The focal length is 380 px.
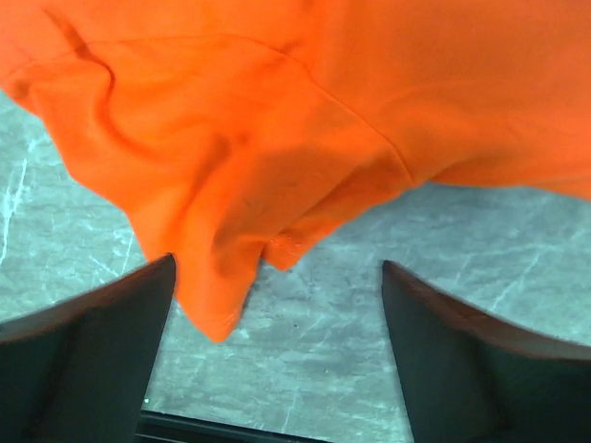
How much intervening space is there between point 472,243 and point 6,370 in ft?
0.628

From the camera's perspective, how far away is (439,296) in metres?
0.103

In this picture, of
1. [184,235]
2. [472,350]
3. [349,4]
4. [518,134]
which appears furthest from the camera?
[184,235]

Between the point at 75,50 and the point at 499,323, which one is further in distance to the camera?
the point at 75,50

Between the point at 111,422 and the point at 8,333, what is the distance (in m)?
0.042

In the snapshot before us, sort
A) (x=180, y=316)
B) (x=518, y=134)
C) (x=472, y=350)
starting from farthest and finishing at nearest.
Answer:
(x=180, y=316), (x=518, y=134), (x=472, y=350)

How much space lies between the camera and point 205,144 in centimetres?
16.7

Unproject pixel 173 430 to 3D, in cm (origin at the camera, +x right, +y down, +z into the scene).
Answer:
(-9.9, 16.9, 29.8)

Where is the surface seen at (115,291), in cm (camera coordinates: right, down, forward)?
(-5.0, 2.0, 10.3)

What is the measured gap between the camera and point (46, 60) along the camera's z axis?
15.1 centimetres

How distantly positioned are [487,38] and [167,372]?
27.3cm

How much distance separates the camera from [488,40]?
0.143m

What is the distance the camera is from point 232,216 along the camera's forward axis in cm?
17.2

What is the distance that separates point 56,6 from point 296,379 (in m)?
0.241

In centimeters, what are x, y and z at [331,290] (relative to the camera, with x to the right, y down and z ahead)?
(2.1, 4.0, 21.5)

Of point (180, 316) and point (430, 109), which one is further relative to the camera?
point (180, 316)

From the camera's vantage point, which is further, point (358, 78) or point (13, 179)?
point (13, 179)

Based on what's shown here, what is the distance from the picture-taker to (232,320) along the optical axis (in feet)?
0.715

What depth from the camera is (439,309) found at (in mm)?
93

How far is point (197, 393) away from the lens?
0.275 meters

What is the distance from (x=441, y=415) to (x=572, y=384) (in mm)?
47

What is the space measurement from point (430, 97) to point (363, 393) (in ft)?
0.656

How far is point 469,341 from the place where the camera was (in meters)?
0.075
